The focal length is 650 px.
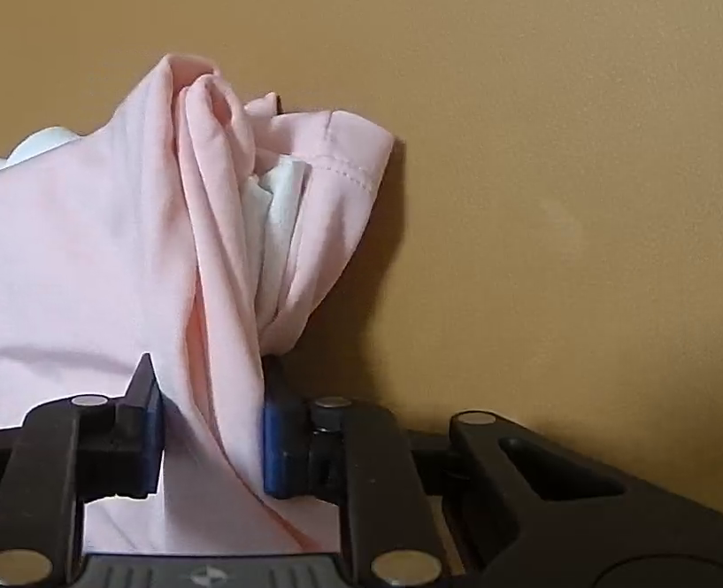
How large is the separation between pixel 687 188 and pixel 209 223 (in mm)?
112

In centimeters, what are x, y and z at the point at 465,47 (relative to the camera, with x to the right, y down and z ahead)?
(3.0, -6.6, 17.1)

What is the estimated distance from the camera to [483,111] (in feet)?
0.555

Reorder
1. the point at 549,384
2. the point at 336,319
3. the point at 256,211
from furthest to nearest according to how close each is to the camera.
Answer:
the point at 336,319 > the point at 549,384 > the point at 256,211

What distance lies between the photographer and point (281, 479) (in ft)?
0.341

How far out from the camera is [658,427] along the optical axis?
0.492 ft

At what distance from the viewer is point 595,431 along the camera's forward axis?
158mm

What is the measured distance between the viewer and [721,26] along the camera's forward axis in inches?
5.38

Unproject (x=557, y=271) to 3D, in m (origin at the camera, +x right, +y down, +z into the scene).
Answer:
(0.050, -0.005, 0.162)

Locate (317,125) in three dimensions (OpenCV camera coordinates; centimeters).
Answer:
(-1.0, -3.9, 15.1)

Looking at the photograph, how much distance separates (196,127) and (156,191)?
0.016 meters

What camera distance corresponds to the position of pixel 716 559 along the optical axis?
6.2 centimetres

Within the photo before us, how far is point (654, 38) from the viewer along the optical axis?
14.6 centimetres

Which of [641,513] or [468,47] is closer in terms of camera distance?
[641,513]

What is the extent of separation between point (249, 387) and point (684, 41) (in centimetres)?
13.0

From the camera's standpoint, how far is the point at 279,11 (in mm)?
199

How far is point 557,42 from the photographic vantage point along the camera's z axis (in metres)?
0.158

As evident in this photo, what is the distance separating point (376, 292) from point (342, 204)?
4.4 cm

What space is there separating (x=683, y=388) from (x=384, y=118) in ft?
0.359

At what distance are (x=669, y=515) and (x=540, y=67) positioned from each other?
4.88 inches

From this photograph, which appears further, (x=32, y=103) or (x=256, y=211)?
(x=32, y=103)

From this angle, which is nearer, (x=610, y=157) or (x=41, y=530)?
(x=41, y=530)

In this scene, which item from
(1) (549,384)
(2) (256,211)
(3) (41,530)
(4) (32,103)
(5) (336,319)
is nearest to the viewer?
(3) (41,530)
